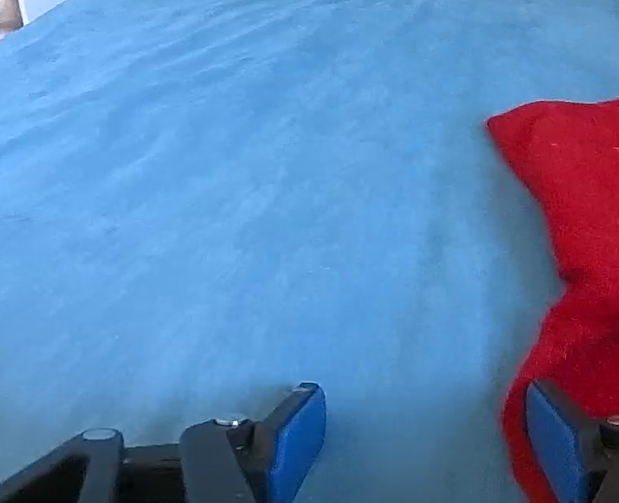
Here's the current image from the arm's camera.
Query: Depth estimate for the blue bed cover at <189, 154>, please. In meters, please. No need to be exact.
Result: The z-distance from the camera to the blue bed cover at <189, 154> is 0.27 m.
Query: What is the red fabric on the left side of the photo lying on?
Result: The red fabric is on the right side of the photo, not the left, and it lies on a blue cloth surface.
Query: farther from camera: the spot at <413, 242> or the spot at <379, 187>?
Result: Of the spot at <413, 242> and the spot at <379, 187>, the more distant from the viewpoint is the spot at <379, 187>.
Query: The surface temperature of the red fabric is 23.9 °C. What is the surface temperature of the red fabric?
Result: The surface temperature of the red fabric is 23.9 °C.
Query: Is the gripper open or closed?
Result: The gripper is open, with its two fingers apart.
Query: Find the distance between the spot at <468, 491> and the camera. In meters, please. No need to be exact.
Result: The picture puts the spot at <468, 491> at a depth of 0.13 m.
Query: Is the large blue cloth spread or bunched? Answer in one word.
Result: Spread
